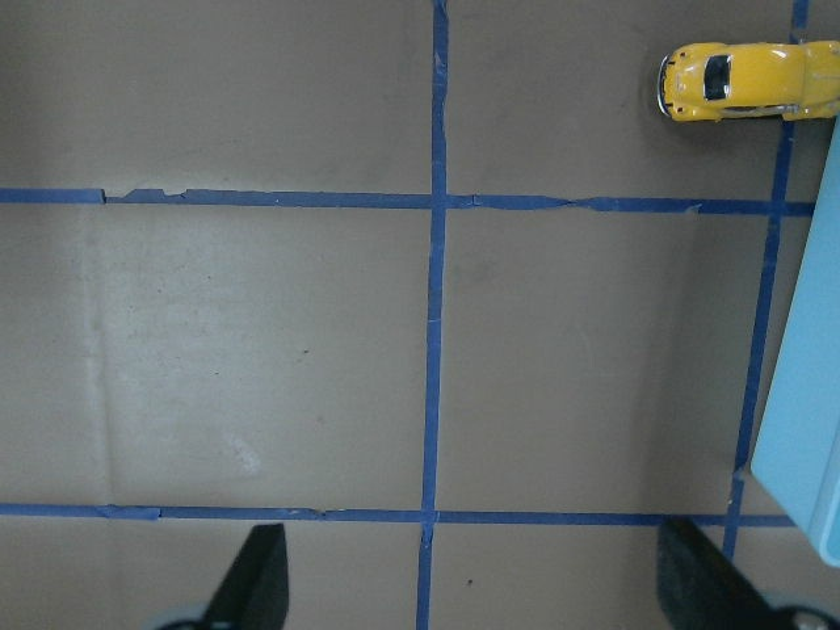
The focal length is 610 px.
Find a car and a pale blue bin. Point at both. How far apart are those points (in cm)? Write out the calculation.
Car: at (742, 82), depth ≈ 37.3 cm
Pale blue bin: at (803, 395), depth ≈ 40.6 cm
Gap across the image ≈ 20.5 cm
Depth gap = 40.6 − 37.3 = 3.3 cm
Total distance = √(gap across the image² + depth gap²) = √(20.5² + 3.3²) = 20.8 cm
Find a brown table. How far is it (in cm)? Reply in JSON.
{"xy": [251, 341], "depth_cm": 44.4}
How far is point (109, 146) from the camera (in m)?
0.41
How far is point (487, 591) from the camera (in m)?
0.49
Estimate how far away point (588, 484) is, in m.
0.47
